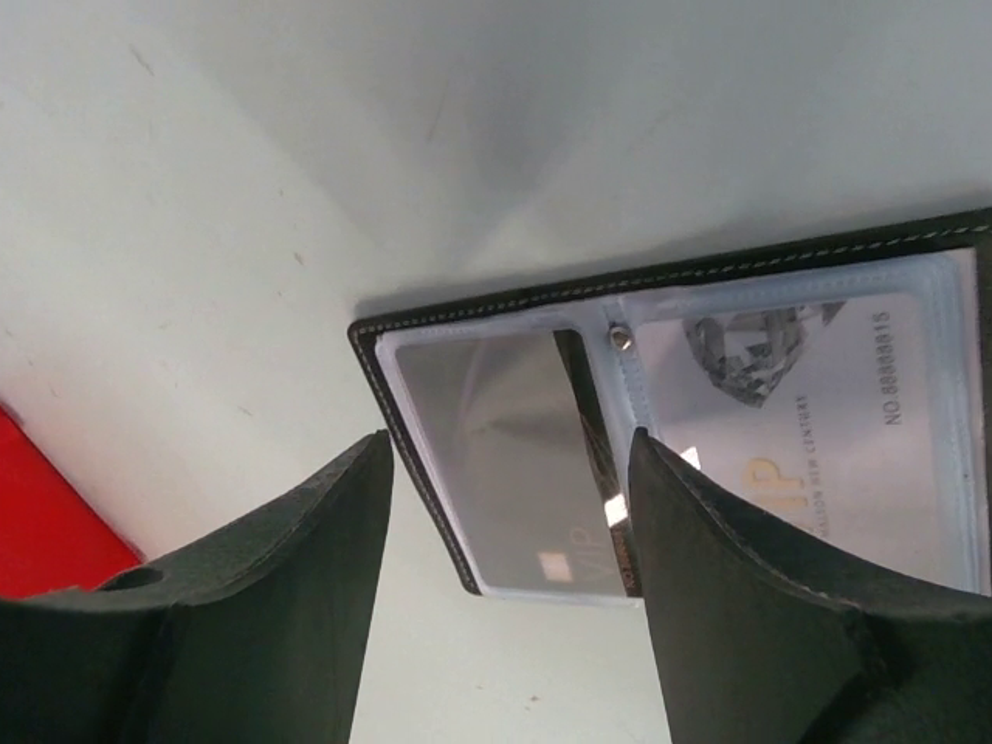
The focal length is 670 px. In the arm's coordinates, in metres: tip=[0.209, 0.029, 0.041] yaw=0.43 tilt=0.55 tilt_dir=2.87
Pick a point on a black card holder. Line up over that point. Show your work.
Black card holder: at (986, 233)
Going straight down, the gripper lands at: (562, 378)
Gap right in the image ≈ 0.081 m
Gap up in the image ≈ 0.051 m
Image right, in the arm's axes = (cos(yaw), sin(yaw)) = (cos(0.43), sin(0.43)) = (0.909, 0.417)
Image up, in the arm's axes = (-sin(yaw), cos(yaw)) = (-0.417, 0.909)
Move = gap right × image right + gap up × image up = 0.081 × (0.909, 0.417) + 0.051 × (-0.417, 0.909) = (0.052, 0.080) m
Target = tip + move = (0.209, 0.029) + (0.052, 0.080) = (0.261, 0.109) m
Distance to move = √(0.052² + 0.080²) = 0.095 m
Already lined up (within 0.02 m)? 0.095 ≥ 0.02, so no
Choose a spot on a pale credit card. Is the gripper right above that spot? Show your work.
Pale credit card: at (786, 386)
Going straight down, the gripper lands at: (562, 378)
Gap right in the image ≈ 0.053 m
Gap up in the image ≈ 0.011 m
Image right, in the arm's axes = (cos(yaw), sin(yaw)) = (cos(0.43), sin(0.43)) = (0.909, 0.417)
Image up, in the arm's axes = (-sin(yaw), cos(yaw)) = (-0.417, 0.909)
Move = gap right × image right + gap up × image up = 0.053 × (0.909, 0.417) + 0.011 × (-0.417, 0.909) = (0.044, 0.032) m
Target = tip + move = (0.209, 0.029) + (0.044, 0.032) = (0.253, 0.061) m
Distance to move = √(0.044² + 0.032²) = 0.054 m
Lined up (within 0.02 m)? 0.054 ≥ 0.02, so no
